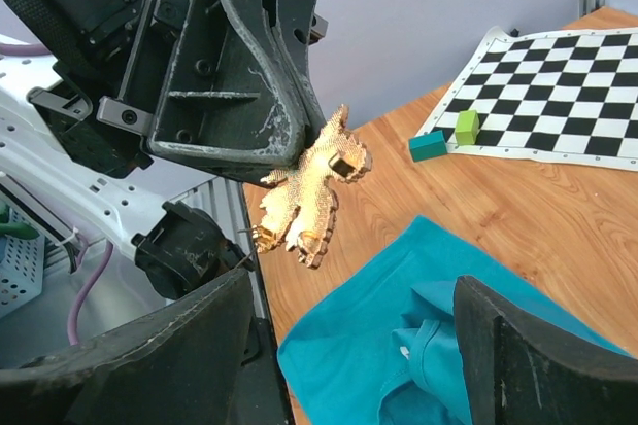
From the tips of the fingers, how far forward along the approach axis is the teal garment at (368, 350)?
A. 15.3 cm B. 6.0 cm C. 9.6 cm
C
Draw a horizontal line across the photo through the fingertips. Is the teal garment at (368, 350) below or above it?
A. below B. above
A
